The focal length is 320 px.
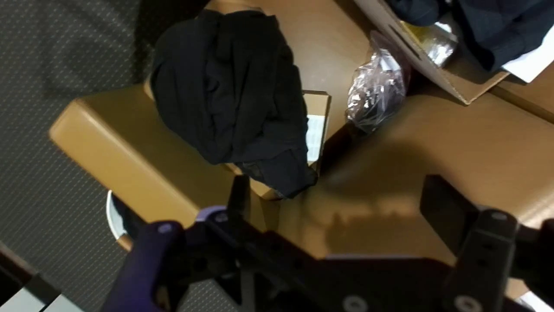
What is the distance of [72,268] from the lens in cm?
156.7

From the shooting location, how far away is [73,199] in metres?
1.447

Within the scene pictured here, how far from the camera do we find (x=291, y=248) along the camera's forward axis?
0.092m

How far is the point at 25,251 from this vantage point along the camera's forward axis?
60.99 inches

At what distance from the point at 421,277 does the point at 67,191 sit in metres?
1.683

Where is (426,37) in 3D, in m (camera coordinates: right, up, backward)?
(0.311, 0.252, -0.669)

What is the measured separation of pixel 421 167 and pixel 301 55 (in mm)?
378

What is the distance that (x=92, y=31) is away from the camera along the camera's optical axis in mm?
1248

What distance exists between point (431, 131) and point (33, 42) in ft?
4.910

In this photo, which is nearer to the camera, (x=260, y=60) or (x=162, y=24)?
(x=260, y=60)

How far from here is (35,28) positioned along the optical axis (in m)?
1.262

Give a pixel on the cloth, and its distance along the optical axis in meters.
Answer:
(229, 91), 0.657 meters

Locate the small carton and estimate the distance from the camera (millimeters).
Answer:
(317, 103), 774 millimeters

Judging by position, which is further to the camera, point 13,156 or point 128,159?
point 13,156

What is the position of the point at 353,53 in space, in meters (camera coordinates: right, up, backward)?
(0.179, 0.247, -0.763)

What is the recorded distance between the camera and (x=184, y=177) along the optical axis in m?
0.695

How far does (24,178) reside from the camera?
142.9cm

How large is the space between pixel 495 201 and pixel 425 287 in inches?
18.40

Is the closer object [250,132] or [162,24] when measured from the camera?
[250,132]
